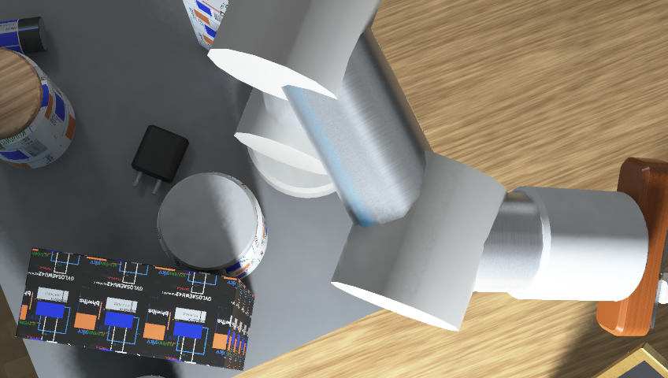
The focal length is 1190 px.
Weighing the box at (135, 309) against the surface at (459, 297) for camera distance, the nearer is the surface at (459, 297).
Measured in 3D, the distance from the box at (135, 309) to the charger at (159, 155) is 9.3 in.
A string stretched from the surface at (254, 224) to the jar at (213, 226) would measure 1.3 in.
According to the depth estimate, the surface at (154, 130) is 42.5 in from the camera.
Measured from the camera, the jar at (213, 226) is 38.3 in away.
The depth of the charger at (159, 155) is 42.4 in.
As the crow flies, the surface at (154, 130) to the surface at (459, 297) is 17.7 in.
